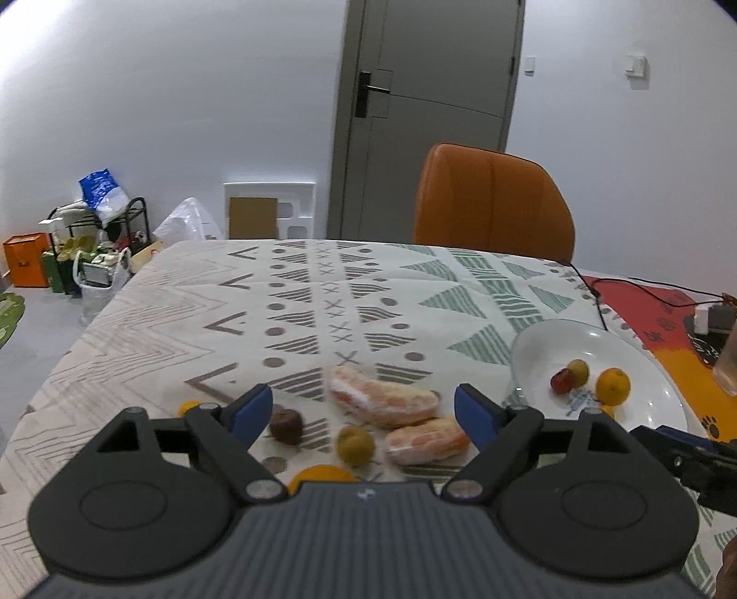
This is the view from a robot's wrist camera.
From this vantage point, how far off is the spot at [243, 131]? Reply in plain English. Seen from the camera, the spot at [243, 131] lies at a depth of 1.41 m.
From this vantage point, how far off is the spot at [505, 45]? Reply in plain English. Seen from the camera, the spot at [505, 45] lies at a depth of 1.27 m.
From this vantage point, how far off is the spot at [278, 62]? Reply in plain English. Seen from the camera, the spot at [278, 62] lies at a depth of 1.25 m.
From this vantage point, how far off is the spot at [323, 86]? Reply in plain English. Seen from the camera, the spot at [323, 86] lies at a depth of 1.34 m.
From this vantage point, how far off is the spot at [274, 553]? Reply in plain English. Seen from the camera, the spot at [274, 553] lies at a depth of 0.04 m.
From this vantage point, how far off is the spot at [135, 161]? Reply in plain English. Seen from the camera, the spot at [135, 161] lies at a depth of 1.37 m.
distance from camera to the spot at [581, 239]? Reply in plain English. The camera sees the spot at [581, 239] at a depth of 1.10 m.
